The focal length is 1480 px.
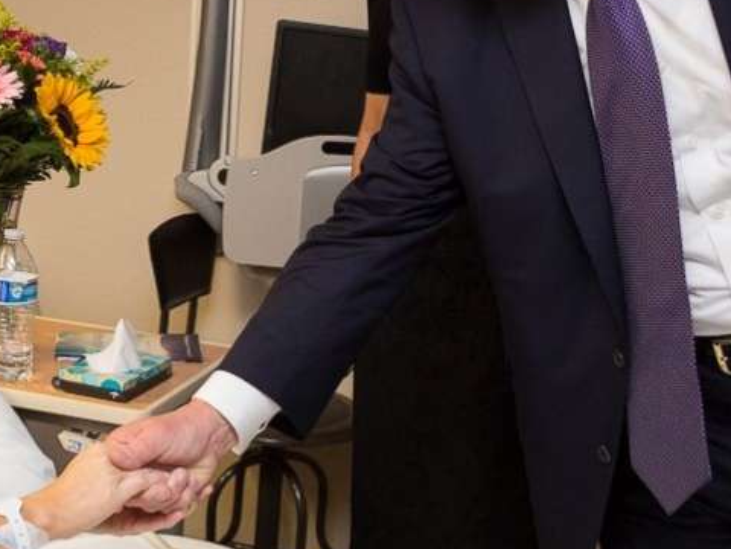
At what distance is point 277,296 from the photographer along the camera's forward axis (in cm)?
181

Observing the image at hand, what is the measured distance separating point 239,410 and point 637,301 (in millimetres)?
467

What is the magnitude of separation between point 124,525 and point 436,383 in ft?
3.28

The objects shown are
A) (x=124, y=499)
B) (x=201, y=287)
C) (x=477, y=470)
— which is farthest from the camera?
(x=201, y=287)

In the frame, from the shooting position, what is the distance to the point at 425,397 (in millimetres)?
2581

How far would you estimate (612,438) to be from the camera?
178 centimetres

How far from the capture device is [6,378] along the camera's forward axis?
88.9 inches

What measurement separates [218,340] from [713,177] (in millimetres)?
2099

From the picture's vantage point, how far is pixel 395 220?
1831 mm

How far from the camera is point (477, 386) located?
255cm

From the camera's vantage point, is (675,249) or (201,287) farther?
(201,287)

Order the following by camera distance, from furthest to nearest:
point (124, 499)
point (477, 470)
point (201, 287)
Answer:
1. point (201, 287)
2. point (477, 470)
3. point (124, 499)

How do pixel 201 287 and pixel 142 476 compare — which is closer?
pixel 142 476

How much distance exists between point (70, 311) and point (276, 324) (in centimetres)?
204

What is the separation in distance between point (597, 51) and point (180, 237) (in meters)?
1.74

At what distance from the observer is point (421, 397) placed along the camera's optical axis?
2.58m

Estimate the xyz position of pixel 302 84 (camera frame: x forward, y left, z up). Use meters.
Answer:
(3.34, 0.14, 0.43)

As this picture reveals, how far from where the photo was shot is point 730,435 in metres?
1.78

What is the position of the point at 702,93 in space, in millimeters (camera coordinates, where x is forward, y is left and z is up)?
(1660, -363, 197)

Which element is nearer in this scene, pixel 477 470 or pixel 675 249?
pixel 675 249

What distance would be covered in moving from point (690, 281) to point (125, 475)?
0.67 m

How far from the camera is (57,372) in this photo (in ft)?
7.52

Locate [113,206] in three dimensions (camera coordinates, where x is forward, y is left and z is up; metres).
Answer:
(3.64, 0.62, 0.17)
